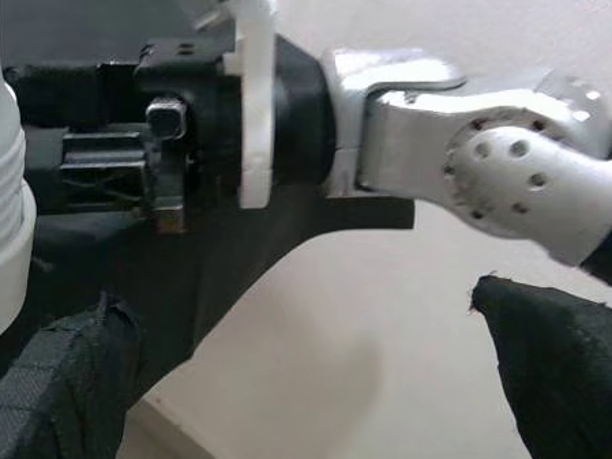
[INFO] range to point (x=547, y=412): 86 mm.
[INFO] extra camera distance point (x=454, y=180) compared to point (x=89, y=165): 31 mm.
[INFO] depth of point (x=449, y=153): 193 mm.
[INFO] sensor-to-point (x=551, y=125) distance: 182 mm.
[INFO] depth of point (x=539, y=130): 185 mm.
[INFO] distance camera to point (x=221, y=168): 188 mm.
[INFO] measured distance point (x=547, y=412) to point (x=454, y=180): 122 mm.
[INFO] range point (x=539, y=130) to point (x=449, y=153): 29 mm.
